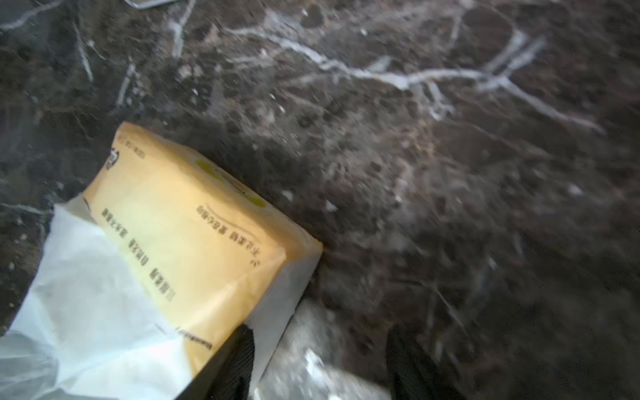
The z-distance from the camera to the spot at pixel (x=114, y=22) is 21.8 cm.
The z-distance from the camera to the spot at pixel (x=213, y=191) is 10.2 cm.
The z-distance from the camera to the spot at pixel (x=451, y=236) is 11.0 cm.
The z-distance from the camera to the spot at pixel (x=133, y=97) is 19.7 cm.
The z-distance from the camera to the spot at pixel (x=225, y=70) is 16.7 cm.
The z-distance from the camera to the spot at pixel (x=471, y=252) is 10.7 cm.
